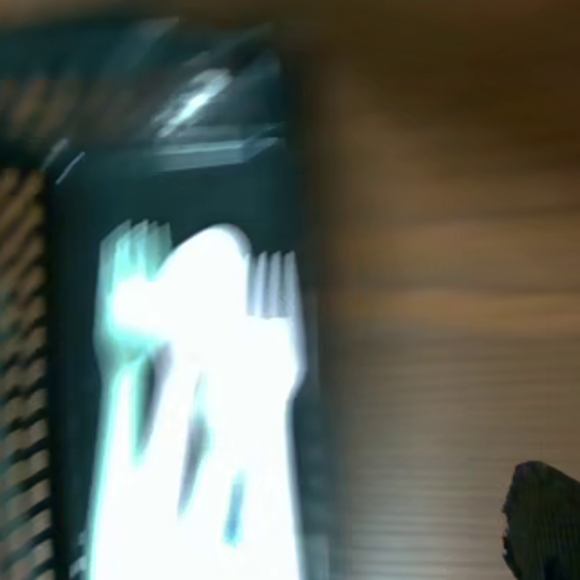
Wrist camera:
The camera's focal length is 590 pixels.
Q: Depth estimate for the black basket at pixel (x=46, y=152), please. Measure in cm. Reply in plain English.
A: The depth of the black basket at pixel (x=46, y=152) is 23.4 cm.
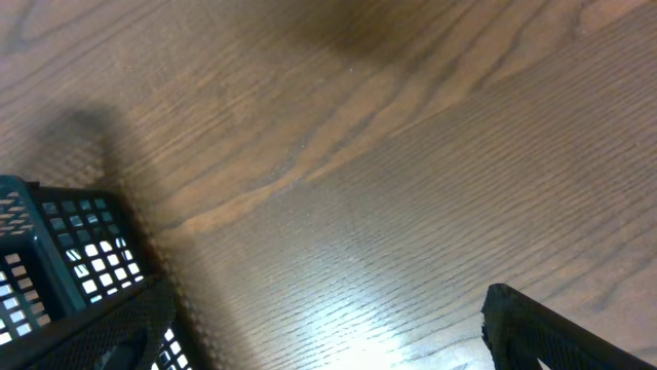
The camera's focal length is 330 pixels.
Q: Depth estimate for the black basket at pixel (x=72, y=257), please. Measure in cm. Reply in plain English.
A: The depth of the black basket is 22.2 cm.
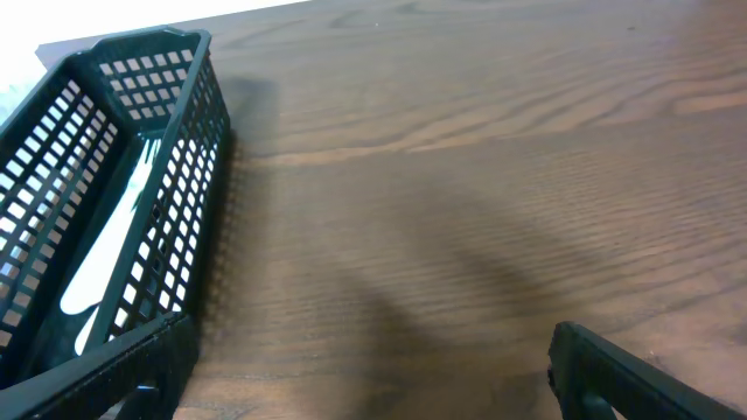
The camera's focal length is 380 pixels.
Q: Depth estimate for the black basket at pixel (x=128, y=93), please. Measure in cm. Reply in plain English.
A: The depth of the black basket is 33.9 cm.
